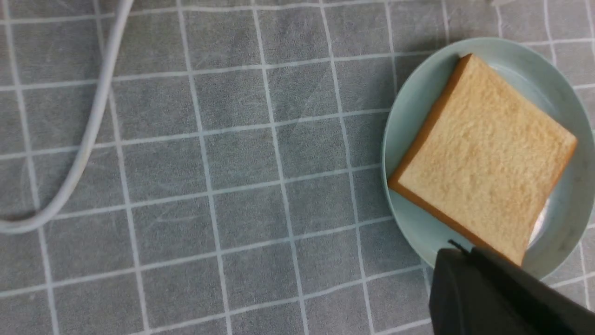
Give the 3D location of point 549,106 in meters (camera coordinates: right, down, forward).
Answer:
(0.195, -0.052, 0.331)

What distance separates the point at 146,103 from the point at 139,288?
11.0 centimetres

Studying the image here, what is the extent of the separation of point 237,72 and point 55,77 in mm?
104

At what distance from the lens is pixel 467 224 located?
0.285 meters

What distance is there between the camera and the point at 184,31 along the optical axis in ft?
0.845

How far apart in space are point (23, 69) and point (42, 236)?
0.094 m

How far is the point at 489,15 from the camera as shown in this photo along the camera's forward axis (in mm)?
322

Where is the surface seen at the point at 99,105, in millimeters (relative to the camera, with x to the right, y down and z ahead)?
(-116, -39, 242)

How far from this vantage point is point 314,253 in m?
0.277

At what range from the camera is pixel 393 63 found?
0.963 feet

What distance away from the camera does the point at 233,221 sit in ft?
0.871

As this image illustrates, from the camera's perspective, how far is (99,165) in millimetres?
246

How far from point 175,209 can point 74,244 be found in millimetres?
58

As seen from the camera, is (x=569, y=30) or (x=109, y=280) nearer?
(x=109, y=280)

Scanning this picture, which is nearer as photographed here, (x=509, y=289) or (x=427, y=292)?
(x=509, y=289)

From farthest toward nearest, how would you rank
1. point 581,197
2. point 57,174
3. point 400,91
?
point 581,197, point 400,91, point 57,174

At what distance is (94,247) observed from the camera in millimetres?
244

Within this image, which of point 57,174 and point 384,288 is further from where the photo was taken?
point 384,288

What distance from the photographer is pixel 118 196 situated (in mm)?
248

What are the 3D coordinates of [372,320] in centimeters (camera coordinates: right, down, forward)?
(4.9, 10.1, 28.7)

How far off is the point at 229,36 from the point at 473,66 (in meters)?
0.167

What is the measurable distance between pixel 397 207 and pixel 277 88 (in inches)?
4.57

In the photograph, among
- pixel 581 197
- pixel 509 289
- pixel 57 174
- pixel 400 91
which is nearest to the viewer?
pixel 509 289
